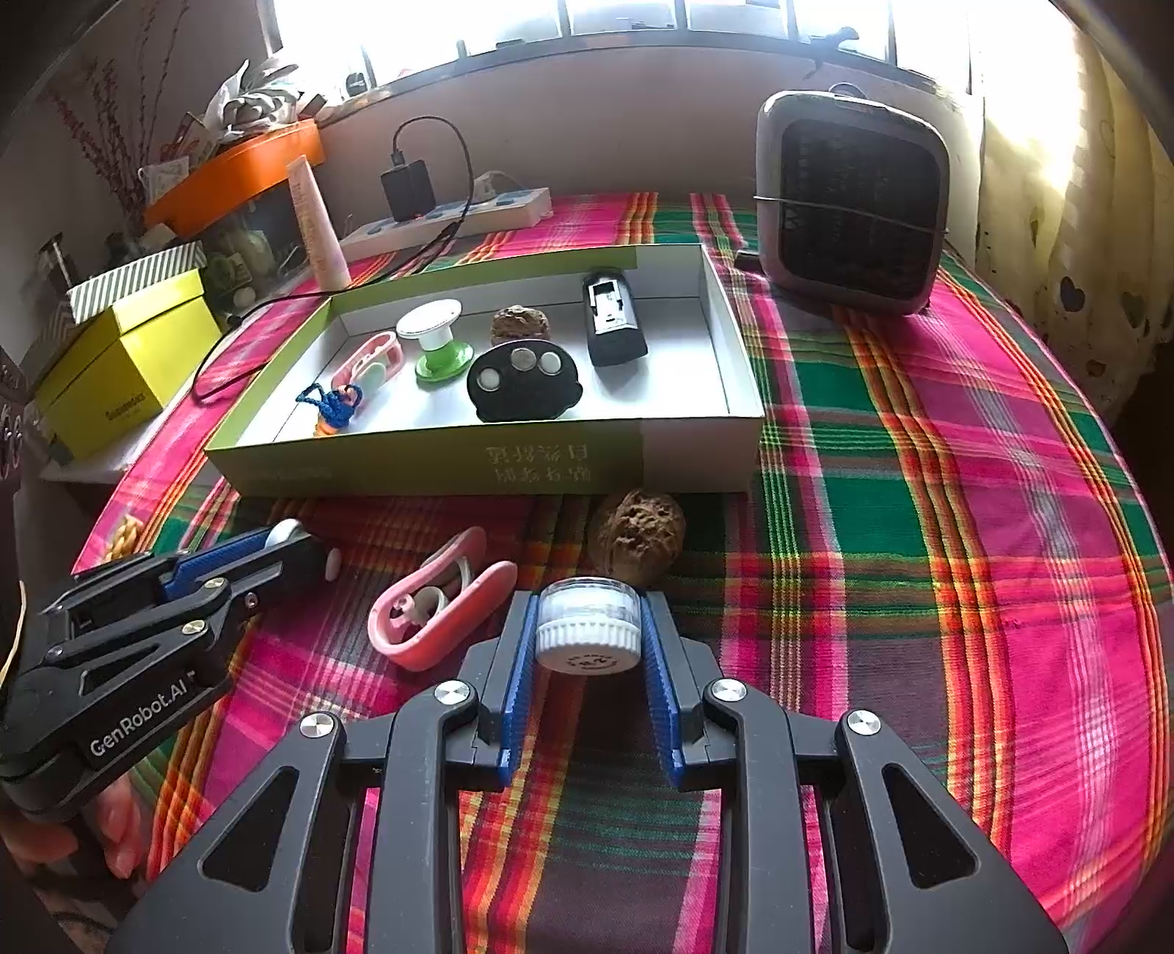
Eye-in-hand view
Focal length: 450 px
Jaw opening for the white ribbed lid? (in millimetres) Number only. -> 25
